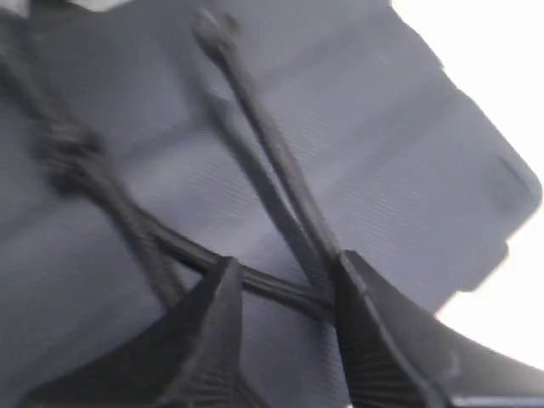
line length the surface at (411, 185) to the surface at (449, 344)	104 millimetres
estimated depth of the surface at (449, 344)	69 millimetres
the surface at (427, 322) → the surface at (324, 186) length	83 millimetres
